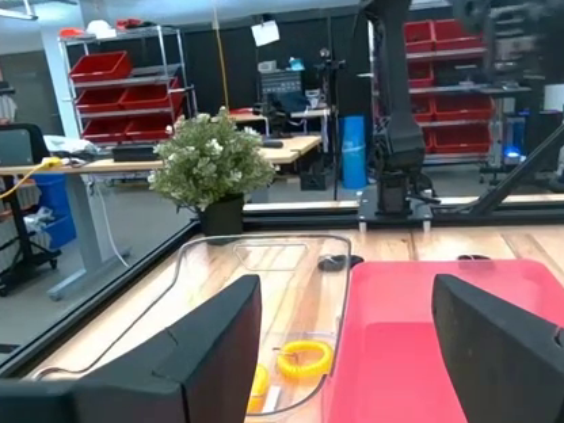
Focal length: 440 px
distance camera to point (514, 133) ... 366.6 centimetres.
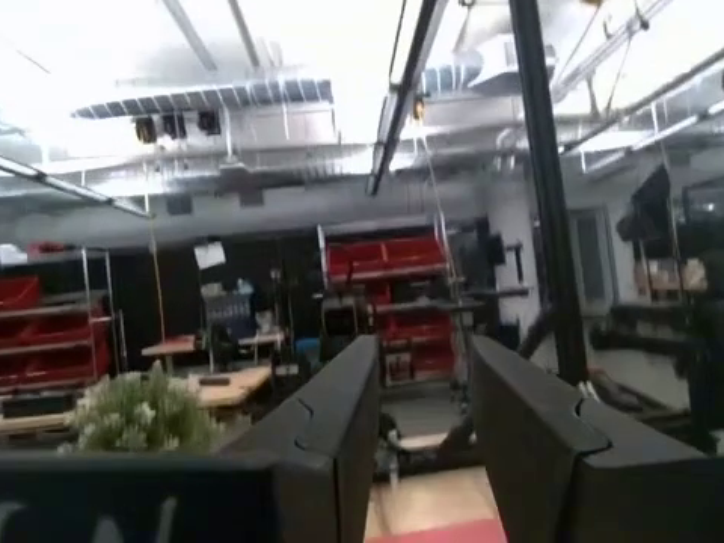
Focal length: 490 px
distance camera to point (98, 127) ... 434.3 centimetres.
